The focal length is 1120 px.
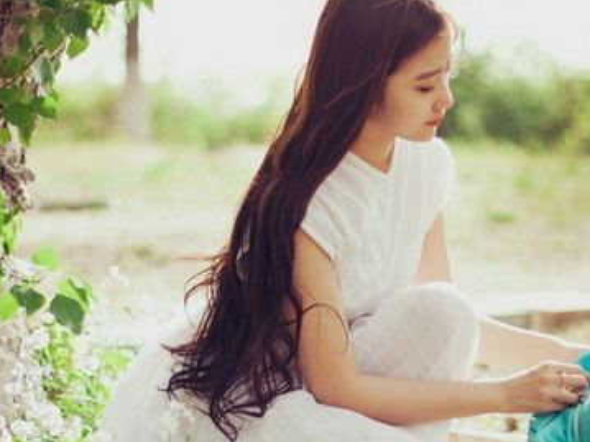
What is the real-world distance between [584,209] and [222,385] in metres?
7.10

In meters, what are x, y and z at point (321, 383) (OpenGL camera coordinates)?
(0.05, -0.31, -2.14)

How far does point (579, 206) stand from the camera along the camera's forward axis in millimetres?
8972

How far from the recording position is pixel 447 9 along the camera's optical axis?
2269 mm

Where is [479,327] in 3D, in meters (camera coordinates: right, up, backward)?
(0.38, -0.22, -2.27)

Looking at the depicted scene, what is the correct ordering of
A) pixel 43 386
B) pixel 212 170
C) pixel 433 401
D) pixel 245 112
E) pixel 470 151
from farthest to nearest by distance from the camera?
pixel 245 112, pixel 470 151, pixel 212 170, pixel 43 386, pixel 433 401

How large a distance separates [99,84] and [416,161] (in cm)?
1409

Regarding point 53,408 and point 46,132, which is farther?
point 46,132

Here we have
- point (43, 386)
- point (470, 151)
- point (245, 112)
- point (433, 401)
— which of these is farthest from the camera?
point (245, 112)

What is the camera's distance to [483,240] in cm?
748

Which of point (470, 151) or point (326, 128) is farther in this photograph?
point (470, 151)

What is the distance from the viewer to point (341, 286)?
2.28 m

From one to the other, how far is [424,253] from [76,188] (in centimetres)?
751

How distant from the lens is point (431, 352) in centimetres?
214

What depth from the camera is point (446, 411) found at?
6.92ft

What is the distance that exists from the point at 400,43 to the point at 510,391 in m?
0.69

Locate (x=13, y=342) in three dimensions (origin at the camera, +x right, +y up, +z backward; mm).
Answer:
(-672, -291, -2691)

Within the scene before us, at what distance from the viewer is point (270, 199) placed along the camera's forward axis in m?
2.19

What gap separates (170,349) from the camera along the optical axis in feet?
7.58

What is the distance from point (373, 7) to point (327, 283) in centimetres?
54

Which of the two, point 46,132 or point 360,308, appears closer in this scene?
point 360,308

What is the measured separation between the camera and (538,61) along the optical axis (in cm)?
1459

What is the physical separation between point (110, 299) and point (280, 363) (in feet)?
9.68
